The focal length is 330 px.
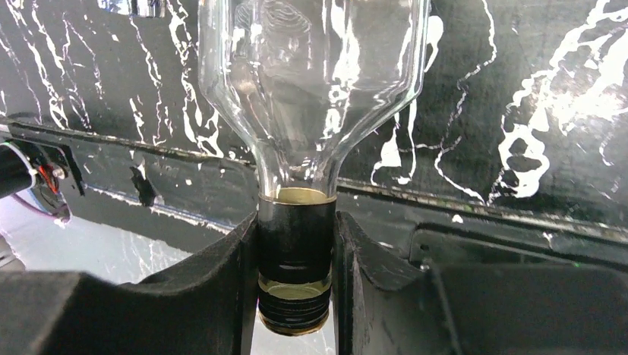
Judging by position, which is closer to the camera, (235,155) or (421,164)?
(421,164)

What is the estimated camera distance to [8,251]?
2.156ft

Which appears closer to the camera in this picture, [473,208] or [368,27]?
[368,27]

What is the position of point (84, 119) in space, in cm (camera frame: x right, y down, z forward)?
(-24.6, -6.2, 35.2)

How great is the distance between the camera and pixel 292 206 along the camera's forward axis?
0.399 ft

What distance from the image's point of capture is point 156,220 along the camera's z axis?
0.375 m

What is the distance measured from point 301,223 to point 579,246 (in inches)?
7.05

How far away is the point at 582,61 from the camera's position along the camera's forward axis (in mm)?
155

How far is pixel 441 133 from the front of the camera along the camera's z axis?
19.9 cm

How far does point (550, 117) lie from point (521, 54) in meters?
0.037

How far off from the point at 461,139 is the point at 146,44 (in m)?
0.251

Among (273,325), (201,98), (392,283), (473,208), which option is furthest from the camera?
(201,98)

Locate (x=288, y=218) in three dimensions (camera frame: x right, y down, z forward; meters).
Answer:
(-0.009, 0.015, 0.122)

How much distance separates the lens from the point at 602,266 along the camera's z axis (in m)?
0.188

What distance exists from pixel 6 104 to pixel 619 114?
592 mm

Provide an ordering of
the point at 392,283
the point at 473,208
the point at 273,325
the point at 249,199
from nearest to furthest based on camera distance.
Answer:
1. the point at 392,283
2. the point at 273,325
3. the point at 473,208
4. the point at 249,199

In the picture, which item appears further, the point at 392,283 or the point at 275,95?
the point at 275,95

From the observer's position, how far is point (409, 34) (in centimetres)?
11.2

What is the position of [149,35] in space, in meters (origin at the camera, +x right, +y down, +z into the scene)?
(-0.132, -0.114, 0.263)

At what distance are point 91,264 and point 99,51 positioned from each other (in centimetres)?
37.0

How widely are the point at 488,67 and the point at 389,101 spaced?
92 mm

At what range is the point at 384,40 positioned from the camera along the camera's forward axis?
110mm

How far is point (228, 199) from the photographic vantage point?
1.019 feet
